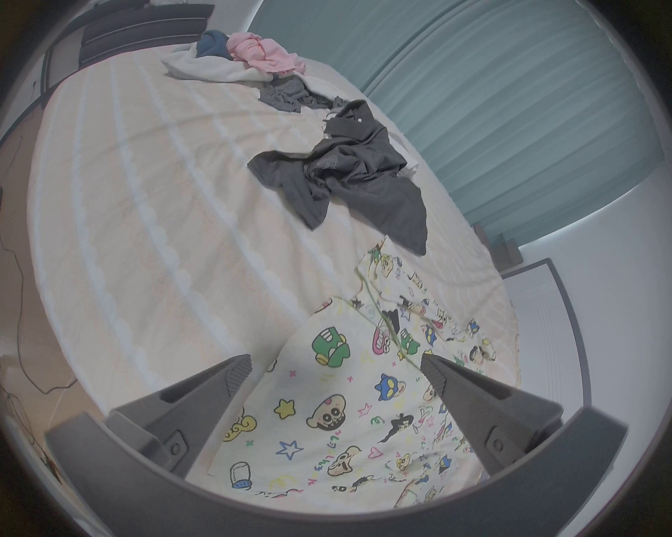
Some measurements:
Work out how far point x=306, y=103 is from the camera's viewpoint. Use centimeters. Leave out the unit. 37.6
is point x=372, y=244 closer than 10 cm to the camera No.
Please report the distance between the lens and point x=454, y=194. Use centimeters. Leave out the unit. 120.7
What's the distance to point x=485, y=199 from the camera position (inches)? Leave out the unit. 43.2
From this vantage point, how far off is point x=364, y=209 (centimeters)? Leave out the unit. 29.6
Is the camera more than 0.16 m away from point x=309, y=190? Yes.
